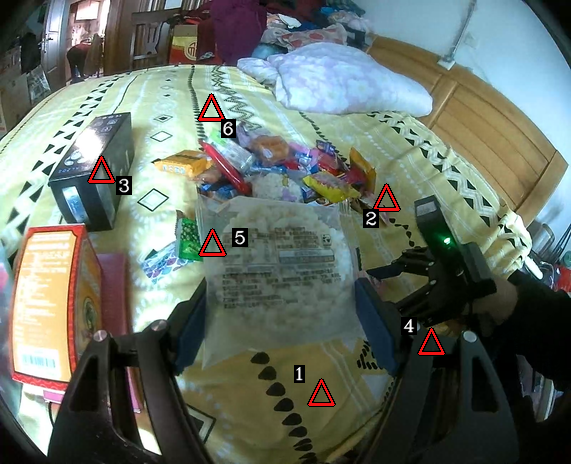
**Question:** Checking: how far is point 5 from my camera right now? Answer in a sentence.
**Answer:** It's about 9 cm away.

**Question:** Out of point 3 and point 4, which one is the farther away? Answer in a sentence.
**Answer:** Point 3 is farther.

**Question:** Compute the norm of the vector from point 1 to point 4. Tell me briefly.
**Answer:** Roughly 17 cm in a straight line.

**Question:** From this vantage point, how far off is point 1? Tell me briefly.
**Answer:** 17 cm from the camera.

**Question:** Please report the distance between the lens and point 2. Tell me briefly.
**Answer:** Somewhere near 45 cm.

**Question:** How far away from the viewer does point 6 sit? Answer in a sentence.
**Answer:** I'd say 53 cm.

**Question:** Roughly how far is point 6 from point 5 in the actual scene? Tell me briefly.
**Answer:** About 58 cm apart.

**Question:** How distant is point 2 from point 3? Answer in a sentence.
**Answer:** It comes to 52 cm.

